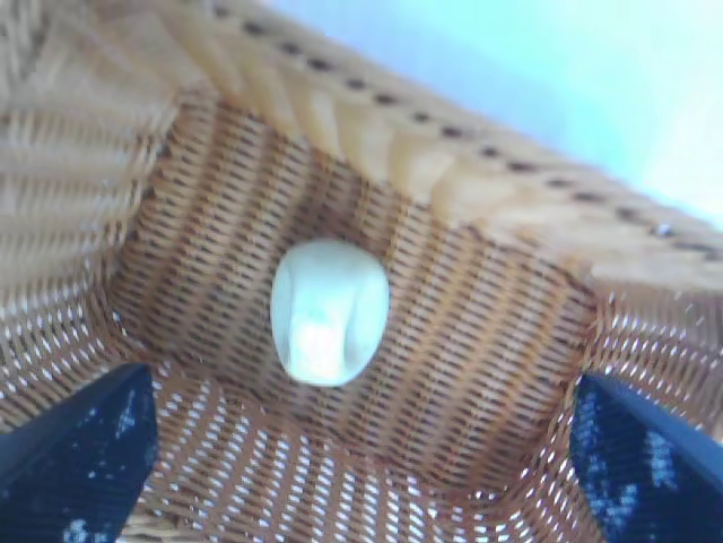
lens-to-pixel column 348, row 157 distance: 26 centimeters.
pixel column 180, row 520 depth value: 23 centimeters.
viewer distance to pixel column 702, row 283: 21 centimeters.
